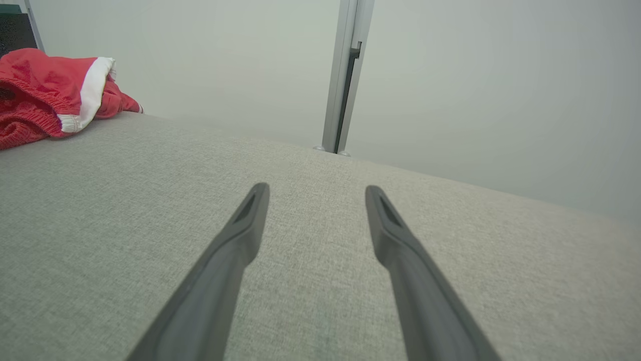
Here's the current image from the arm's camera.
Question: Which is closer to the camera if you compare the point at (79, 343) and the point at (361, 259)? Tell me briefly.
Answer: The point at (79, 343).

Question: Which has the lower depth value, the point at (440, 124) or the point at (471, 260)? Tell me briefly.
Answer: the point at (471, 260)

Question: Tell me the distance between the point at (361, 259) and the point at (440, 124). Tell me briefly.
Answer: I get 48.4 cm.

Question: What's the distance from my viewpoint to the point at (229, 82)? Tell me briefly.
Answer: 65.0 cm, roughly.

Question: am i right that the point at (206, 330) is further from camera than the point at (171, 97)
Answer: No.

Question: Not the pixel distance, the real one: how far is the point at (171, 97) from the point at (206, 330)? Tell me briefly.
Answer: About 83.2 cm apart.

